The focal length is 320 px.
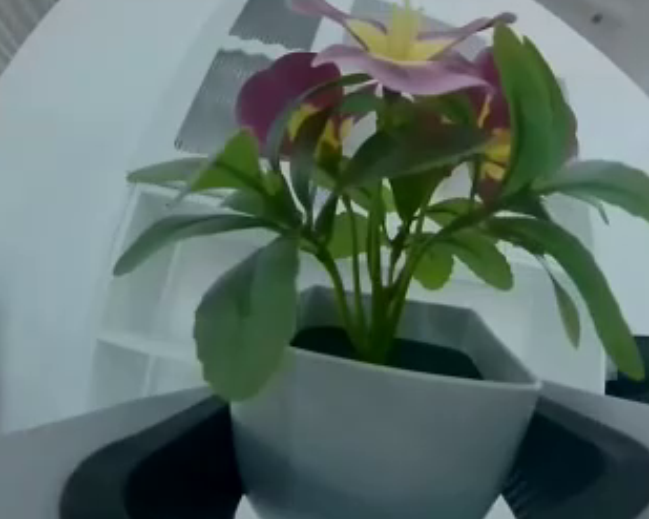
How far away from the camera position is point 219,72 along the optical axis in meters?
0.529

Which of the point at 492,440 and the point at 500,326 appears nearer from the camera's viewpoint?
the point at 492,440

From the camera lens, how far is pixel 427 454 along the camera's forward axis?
0.195ft

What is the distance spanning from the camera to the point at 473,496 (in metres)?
0.062

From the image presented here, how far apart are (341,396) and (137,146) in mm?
573

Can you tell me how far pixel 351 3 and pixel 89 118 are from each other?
62.9cm

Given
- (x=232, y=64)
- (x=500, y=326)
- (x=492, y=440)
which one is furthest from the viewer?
(x=500, y=326)

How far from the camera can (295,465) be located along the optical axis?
68 millimetres

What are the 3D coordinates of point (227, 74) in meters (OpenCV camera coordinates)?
(-0.188, -0.341, 0.531)

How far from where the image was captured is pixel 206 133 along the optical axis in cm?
50.1

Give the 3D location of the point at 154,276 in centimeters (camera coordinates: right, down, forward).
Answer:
(-32.5, 3.5, 58.1)

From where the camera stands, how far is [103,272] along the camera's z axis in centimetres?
44.7

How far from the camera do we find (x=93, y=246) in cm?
46.1

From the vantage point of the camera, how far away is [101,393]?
0.440 metres

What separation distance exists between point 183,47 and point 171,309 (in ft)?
1.793

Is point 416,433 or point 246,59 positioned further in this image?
point 246,59

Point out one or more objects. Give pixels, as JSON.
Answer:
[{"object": "plant", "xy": [393, 120]}]

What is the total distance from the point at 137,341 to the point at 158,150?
29.9cm
